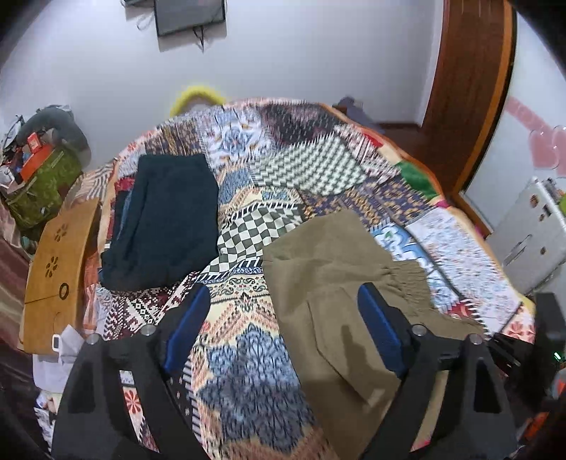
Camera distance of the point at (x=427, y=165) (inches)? 61.6 in
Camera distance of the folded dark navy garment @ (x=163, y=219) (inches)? 14.7 in
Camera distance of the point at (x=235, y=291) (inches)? 9.9 in
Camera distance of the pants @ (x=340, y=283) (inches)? 9.2 in
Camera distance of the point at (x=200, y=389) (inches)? 6.3 in
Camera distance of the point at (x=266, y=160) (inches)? 21.1 in
